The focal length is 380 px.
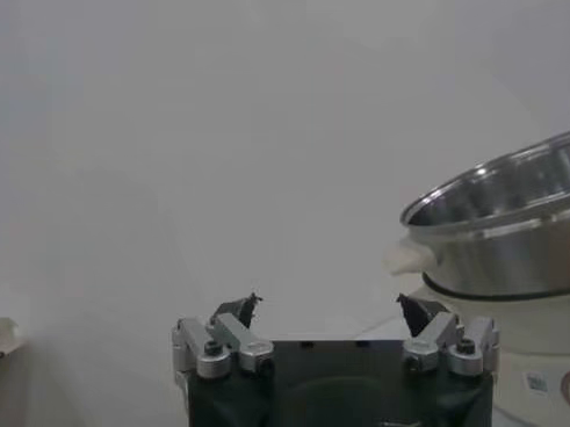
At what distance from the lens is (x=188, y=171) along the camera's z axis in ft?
2.129

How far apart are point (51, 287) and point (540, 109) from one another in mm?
915

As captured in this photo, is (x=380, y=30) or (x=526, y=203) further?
(x=380, y=30)

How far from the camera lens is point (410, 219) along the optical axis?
434 millimetres

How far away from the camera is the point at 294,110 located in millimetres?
647

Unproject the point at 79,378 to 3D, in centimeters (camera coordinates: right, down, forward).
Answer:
(-35.9, 29.0, 68.5)

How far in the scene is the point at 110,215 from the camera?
25.65 inches

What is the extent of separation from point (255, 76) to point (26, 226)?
451mm

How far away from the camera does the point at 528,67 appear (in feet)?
2.163

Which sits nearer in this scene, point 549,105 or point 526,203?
point 526,203

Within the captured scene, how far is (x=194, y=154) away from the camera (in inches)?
25.46

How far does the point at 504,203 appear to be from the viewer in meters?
0.481

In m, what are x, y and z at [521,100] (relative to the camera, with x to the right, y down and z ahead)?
(0.430, -0.206, 0.664)

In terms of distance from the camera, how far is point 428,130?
2.176 ft

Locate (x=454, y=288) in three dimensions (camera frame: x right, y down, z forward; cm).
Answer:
(15.8, 7.0, 34.5)

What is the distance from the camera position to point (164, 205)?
654mm

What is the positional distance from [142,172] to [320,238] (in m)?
0.321

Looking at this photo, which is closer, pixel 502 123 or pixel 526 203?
pixel 526 203

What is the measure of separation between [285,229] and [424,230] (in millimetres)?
347

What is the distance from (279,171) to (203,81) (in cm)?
19.0

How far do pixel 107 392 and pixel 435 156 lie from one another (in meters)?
0.721
